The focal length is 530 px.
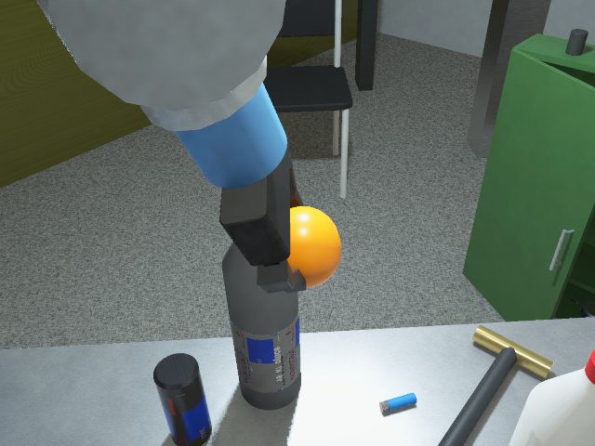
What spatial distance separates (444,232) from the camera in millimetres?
2176

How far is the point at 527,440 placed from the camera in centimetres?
45.5

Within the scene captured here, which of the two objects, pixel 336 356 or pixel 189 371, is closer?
pixel 189 371

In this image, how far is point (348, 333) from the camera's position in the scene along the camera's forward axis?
2.727 feet

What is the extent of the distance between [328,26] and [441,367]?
6.148 ft

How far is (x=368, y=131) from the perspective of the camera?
2886 mm

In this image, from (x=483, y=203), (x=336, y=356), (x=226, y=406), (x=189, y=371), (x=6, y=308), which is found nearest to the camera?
(x=189, y=371)

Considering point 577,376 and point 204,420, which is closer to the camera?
point 577,376

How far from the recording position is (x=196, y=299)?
1.911 meters

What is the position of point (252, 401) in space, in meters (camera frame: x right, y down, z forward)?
(-0.062, 0.244, 0.726)

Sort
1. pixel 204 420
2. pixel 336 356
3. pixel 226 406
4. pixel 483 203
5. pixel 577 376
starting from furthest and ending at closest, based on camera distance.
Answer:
pixel 483 203
pixel 336 356
pixel 226 406
pixel 204 420
pixel 577 376

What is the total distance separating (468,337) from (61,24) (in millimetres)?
755

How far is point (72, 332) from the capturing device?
5.918 ft

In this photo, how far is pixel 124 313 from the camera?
6.121ft

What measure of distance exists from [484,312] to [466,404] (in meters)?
1.200

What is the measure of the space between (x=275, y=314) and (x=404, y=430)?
0.249 metres

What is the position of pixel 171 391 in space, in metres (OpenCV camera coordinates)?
(-0.143, 0.192, 0.605)

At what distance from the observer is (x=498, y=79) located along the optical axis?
7.835 feet

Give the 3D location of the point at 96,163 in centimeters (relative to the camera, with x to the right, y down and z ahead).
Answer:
(-102.1, -30.4, 269.5)

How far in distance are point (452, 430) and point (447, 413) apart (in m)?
0.046

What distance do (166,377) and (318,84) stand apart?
72.50 inches

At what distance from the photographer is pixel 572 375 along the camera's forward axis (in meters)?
0.432
